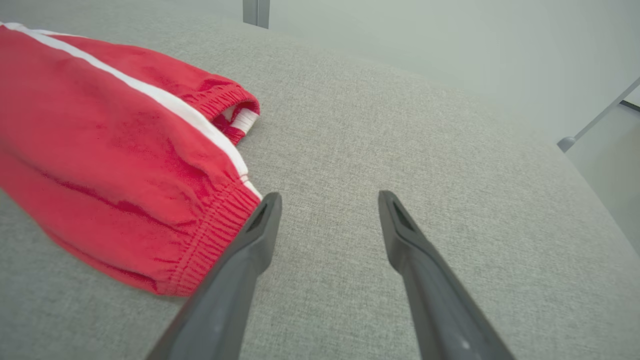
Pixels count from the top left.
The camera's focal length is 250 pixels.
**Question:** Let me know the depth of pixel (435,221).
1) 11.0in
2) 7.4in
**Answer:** 2

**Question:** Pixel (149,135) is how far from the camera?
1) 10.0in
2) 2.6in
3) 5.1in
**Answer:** 3

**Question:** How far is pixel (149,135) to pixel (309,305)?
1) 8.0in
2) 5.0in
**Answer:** 2

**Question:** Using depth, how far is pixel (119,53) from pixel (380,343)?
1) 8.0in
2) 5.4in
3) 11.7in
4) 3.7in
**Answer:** 3

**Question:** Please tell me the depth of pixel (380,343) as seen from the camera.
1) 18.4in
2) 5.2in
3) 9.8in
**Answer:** 2

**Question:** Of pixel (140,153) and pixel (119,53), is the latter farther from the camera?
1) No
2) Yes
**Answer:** 2

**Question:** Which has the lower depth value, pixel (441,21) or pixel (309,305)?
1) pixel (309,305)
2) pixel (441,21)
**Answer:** 1

